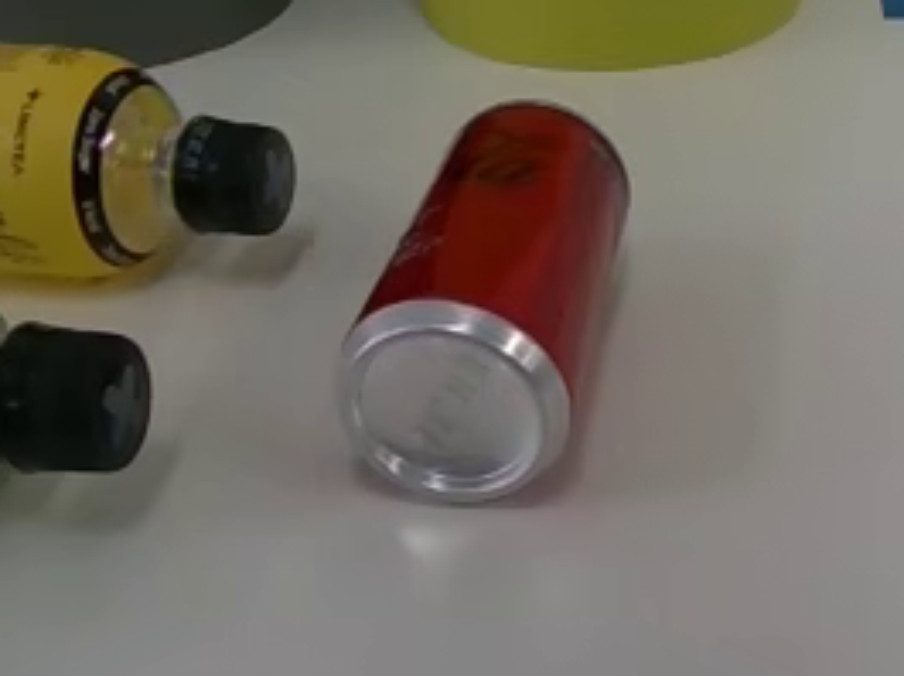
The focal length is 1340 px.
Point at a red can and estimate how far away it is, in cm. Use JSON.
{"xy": [486, 302], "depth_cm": 27.5}
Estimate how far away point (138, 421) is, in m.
0.292
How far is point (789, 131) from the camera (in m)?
0.452
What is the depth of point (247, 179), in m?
0.355
